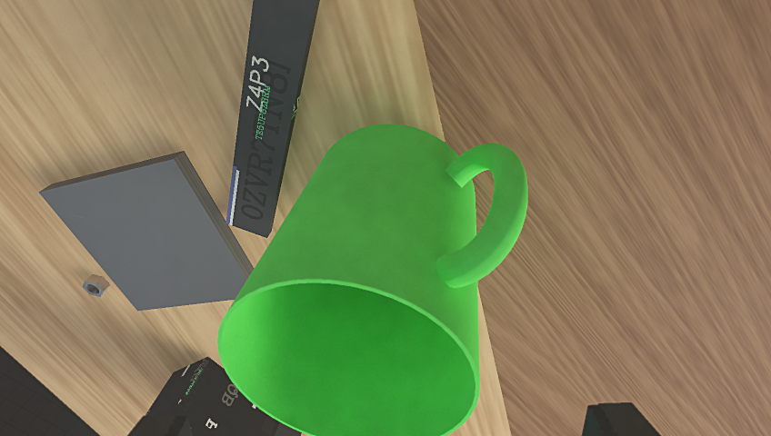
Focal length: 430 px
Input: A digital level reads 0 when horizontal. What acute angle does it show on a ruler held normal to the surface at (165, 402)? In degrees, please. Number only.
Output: 0
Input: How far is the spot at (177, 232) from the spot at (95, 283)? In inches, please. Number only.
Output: 3.6
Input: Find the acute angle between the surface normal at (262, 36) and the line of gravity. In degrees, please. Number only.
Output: 0
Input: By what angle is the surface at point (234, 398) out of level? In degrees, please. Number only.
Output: 90
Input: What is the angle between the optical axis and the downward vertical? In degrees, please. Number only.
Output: 36
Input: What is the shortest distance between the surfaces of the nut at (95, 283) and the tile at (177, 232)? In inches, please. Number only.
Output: 0.7
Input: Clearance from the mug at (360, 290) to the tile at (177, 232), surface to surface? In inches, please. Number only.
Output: 2.2
